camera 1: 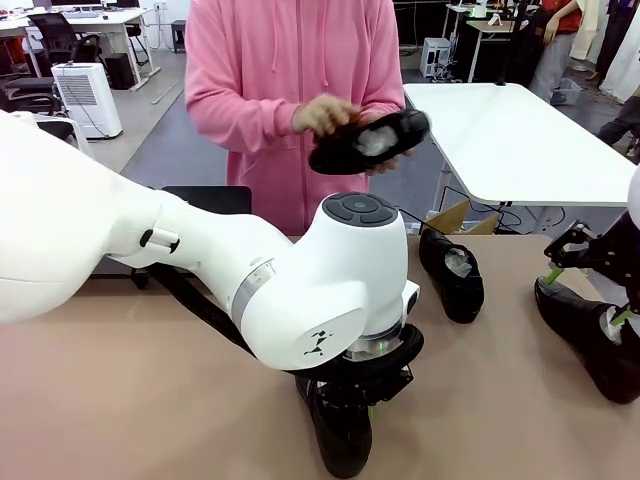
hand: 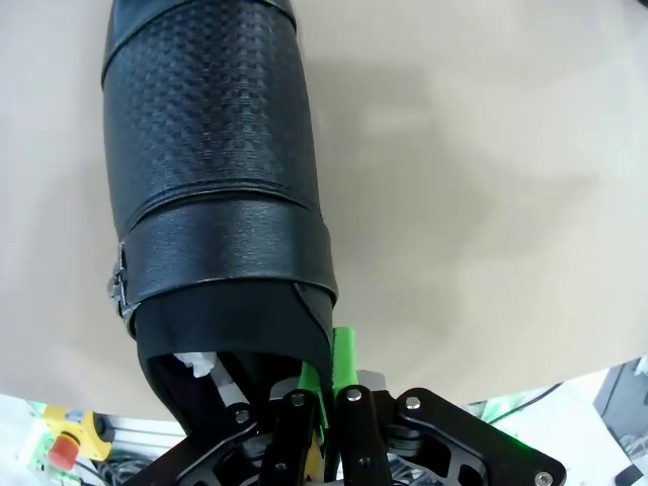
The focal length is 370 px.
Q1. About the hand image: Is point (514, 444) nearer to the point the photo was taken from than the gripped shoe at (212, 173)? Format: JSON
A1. {"result": true}

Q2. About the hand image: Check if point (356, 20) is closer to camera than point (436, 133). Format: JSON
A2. {"result": true}

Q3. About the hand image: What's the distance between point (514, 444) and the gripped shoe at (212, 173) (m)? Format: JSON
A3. {"result_m": 0.110}

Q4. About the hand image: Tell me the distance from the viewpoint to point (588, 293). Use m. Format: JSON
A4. {"result_m": 0.223}

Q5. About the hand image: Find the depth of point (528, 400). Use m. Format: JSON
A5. {"result_m": 0.412}

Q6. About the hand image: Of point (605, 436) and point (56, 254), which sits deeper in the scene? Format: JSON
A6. {"result": "point (605, 436)"}

